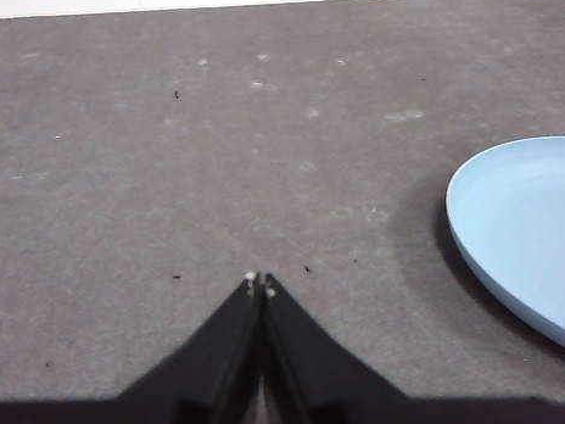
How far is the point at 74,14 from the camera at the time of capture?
70.2 cm

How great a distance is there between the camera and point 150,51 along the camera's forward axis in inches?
23.43

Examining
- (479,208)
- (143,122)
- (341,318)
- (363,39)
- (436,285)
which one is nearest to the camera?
(341,318)

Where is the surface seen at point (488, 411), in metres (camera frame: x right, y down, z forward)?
(0.020, 0.020, 0.057)

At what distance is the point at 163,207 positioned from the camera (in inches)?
14.19

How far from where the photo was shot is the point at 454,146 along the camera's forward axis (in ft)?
1.409

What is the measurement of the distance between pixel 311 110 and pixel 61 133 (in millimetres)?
210

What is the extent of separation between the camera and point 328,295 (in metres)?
0.298

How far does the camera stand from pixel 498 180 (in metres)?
0.365

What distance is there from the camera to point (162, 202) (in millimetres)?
364

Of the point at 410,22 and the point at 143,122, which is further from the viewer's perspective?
the point at 410,22

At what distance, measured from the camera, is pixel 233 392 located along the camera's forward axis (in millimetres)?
90

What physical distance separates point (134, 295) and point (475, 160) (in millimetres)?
226

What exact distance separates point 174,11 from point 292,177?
427 millimetres

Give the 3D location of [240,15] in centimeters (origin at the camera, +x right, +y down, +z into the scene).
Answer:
(-5.4, -25.3, 69.6)

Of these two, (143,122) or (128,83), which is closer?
(143,122)

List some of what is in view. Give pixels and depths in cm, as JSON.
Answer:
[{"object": "plate", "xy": [558, 235], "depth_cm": 33.3}]

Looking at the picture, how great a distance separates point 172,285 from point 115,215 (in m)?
0.080
